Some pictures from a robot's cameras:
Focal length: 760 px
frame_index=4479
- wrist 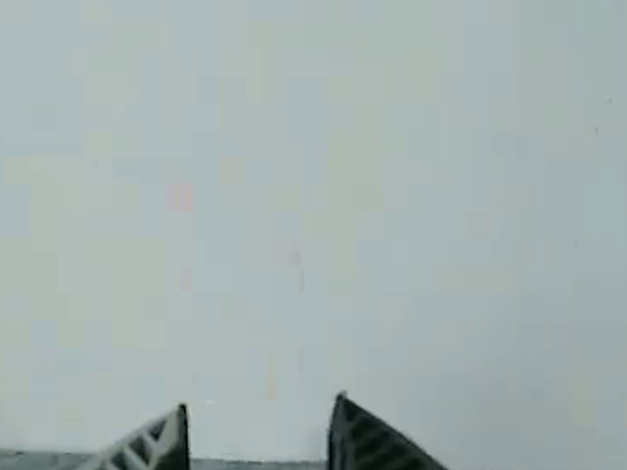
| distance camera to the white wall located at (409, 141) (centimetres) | 34.3 |
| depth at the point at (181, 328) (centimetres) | 39.3 |
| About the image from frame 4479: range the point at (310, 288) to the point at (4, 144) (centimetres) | 16.4 |
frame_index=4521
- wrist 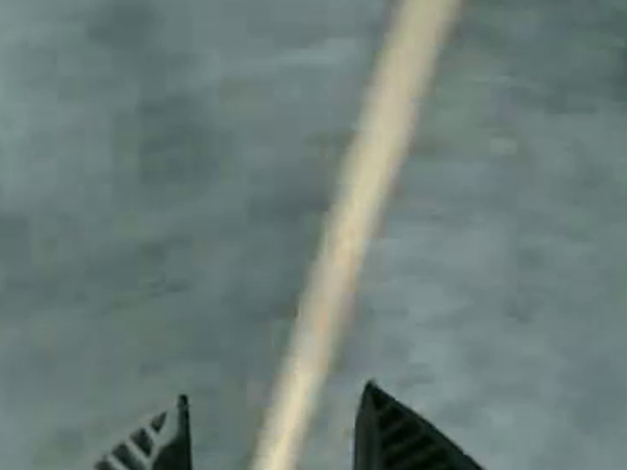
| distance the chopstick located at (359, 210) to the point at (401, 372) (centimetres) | 3.3 |
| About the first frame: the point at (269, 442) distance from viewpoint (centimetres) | 40.9 |
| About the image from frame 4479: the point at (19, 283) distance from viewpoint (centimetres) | 39.7 |
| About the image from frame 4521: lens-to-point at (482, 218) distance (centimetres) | 14.6 |
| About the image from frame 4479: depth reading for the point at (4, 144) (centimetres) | 36.6 |
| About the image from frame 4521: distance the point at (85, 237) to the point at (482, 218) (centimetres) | 7.9 |
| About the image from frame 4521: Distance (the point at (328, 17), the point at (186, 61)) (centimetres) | 2.9 |
